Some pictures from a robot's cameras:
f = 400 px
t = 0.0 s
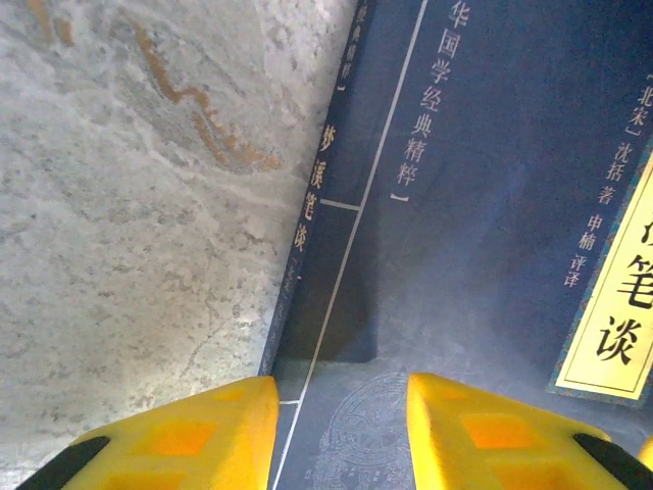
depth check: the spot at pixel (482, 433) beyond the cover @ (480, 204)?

No

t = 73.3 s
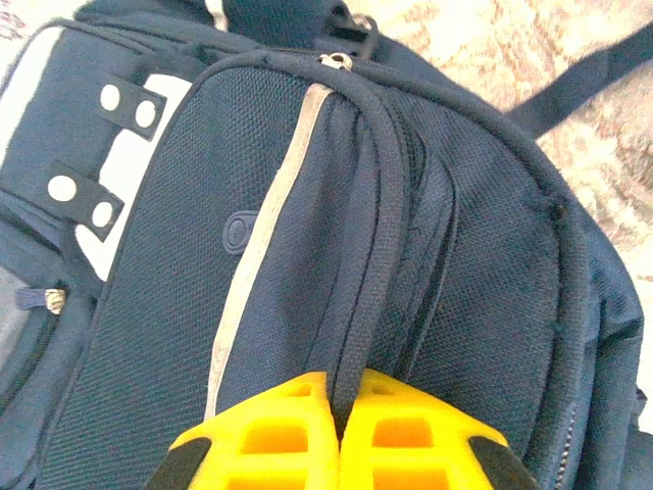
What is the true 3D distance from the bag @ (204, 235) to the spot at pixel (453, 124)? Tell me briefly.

That's roughly 8.6 centimetres.

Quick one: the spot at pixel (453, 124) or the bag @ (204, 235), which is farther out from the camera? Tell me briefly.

Looks like the bag @ (204, 235).

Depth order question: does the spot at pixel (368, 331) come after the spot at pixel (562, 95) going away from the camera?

No

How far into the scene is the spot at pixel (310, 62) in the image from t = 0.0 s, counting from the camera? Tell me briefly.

Roughly 7.6 centimetres from the viewpoint.

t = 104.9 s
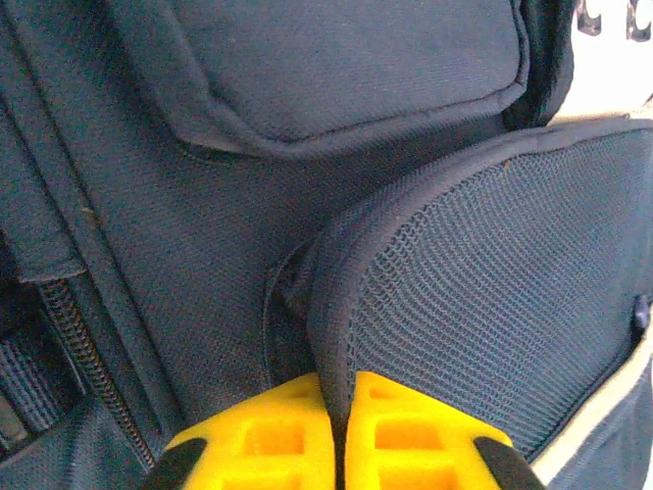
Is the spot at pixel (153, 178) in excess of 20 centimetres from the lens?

No

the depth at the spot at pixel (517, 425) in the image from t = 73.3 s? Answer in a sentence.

The camera is 9.1 centimetres from the spot at pixel (517, 425) in the image from t = 73.3 s.

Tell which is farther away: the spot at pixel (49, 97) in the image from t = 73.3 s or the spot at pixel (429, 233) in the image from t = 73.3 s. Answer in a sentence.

The spot at pixel (49, 97) in the image from t = 73.3 s is the more distant one.

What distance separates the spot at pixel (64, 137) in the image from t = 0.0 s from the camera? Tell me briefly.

That's 6.6 centimetres.

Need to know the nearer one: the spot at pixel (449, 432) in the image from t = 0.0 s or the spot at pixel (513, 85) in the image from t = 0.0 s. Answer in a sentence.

The closer one is the spot at pixel (449, 432) in the image from t = 0.0 s.

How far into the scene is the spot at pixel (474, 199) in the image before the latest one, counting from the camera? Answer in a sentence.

The camera is 10.5 centimetres from the spot at pixel (474, 199) in the image before the latest one.

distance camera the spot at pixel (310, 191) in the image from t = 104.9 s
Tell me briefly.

Close to 9.8 centimetres.

